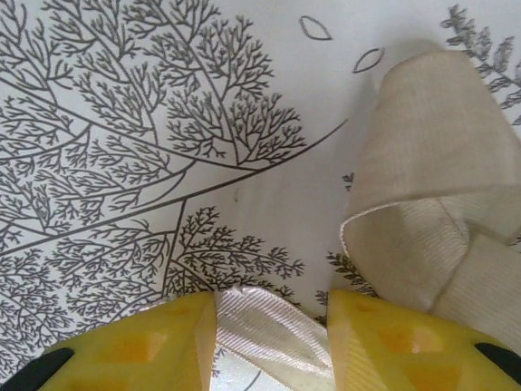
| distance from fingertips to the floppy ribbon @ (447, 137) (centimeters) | 6.0 |
